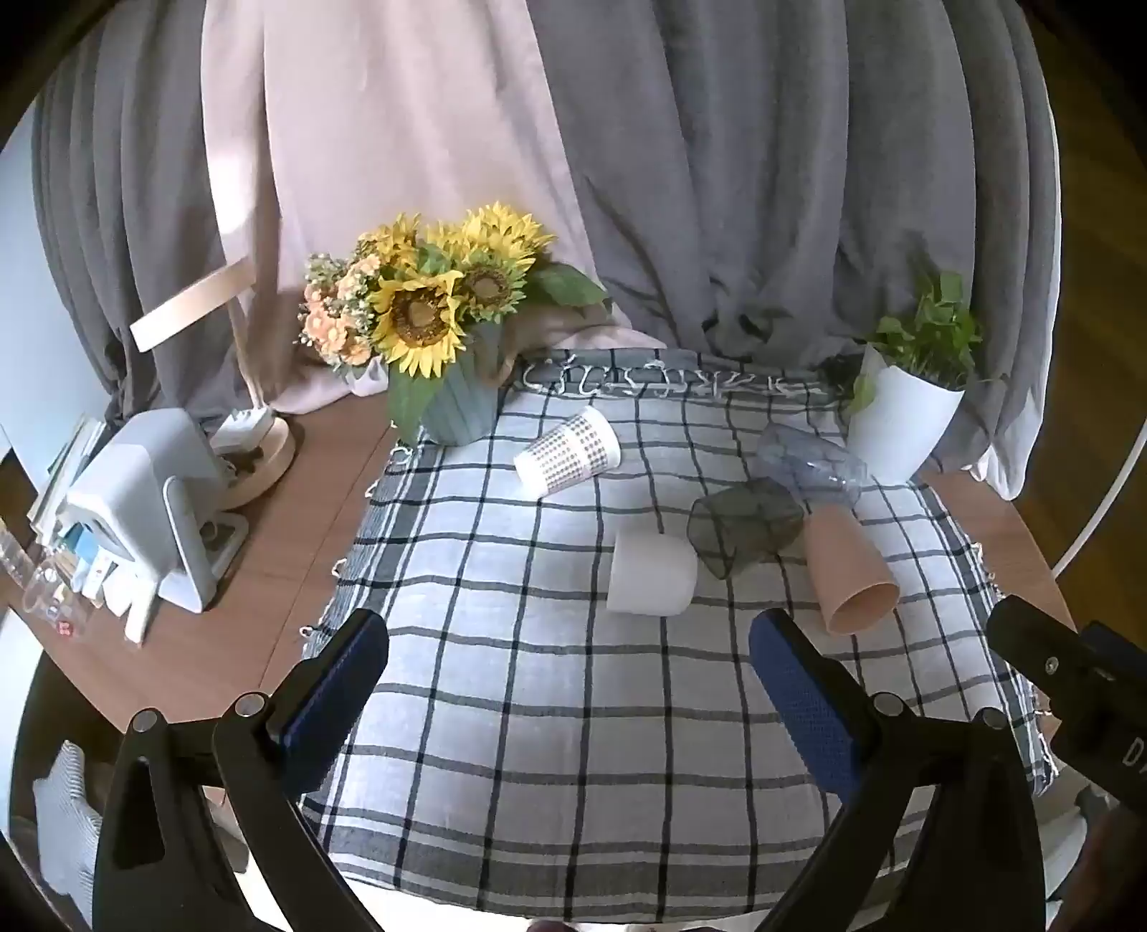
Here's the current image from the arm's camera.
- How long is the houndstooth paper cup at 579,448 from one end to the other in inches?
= 4.1
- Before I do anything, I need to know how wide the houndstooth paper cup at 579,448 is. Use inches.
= 2.4
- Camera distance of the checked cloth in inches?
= 10.7
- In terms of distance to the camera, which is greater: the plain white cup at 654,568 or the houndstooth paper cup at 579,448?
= houndstooth paper cup
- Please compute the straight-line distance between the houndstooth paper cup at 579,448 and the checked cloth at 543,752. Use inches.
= 11.0
